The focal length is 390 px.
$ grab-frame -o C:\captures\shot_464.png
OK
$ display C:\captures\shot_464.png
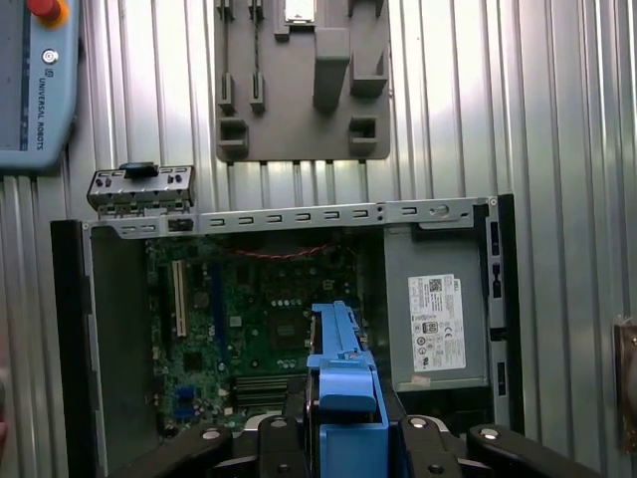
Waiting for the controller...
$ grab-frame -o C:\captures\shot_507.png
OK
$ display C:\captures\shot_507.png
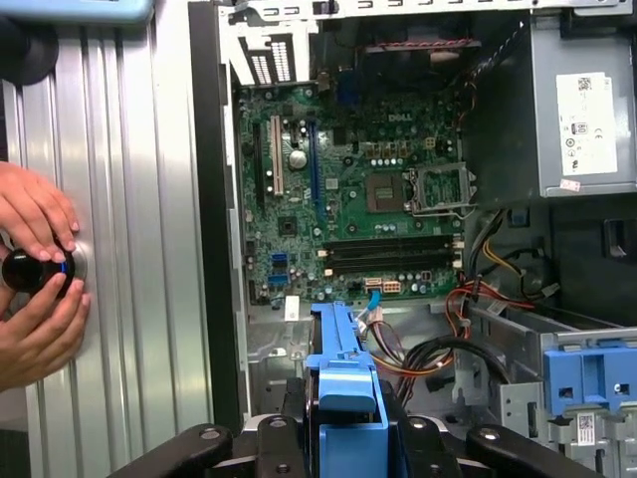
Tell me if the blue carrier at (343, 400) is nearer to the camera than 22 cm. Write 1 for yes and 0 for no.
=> 1
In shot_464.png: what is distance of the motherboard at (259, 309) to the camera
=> 45.7 cm
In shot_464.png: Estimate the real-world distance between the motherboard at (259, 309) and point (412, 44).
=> 37.0 cm
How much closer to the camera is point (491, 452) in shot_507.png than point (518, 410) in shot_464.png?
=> 20.9 cm
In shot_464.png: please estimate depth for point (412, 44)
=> 47.8 cm
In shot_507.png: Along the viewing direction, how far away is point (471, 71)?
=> 40.5 cm
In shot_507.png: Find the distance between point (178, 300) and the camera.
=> 45.9 cm
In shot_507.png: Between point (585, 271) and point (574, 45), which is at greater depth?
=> Point (585, 271)
